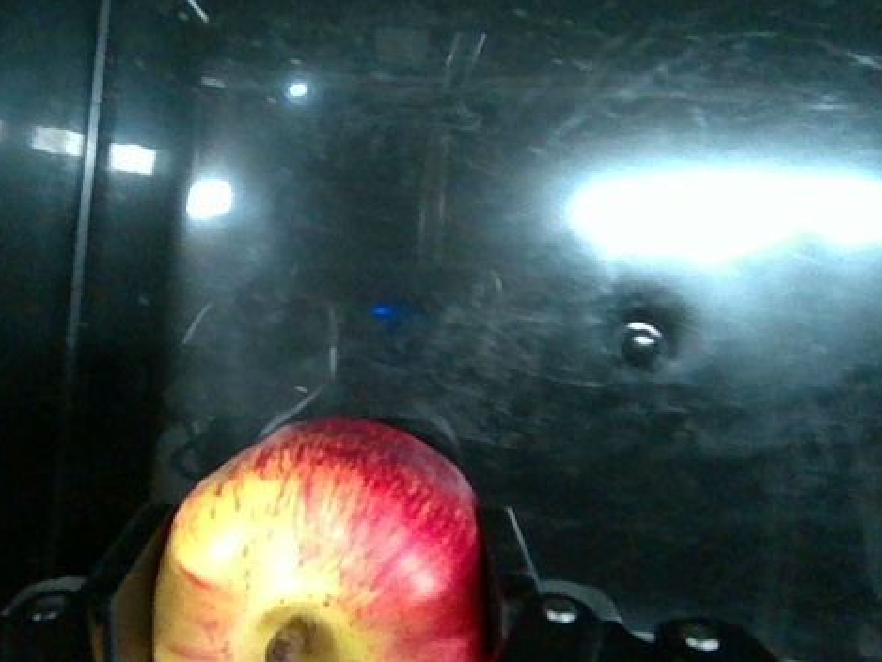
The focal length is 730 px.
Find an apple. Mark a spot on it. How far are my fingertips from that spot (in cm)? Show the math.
Where the fingertips would meet: at (327, 577), depth: about 16.4 cm
Apple: at (318, 598), depth: about 12.5 cm
Ahead = object depth - fingertip depth = 12.5 - 16.4 = -3.9 cm
Right of the fingertips: about 0.1 cm
Down from the fingertips: about -1.1 cm
Total distance = sqrt(ahead^2 + right^2 + down^2) = sqrt((-3.9)^2 + 0.1^2 + (-1.1)^2) = 4.1 cm
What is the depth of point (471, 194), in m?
0.186
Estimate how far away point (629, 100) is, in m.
0.183
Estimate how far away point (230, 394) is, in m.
0.190
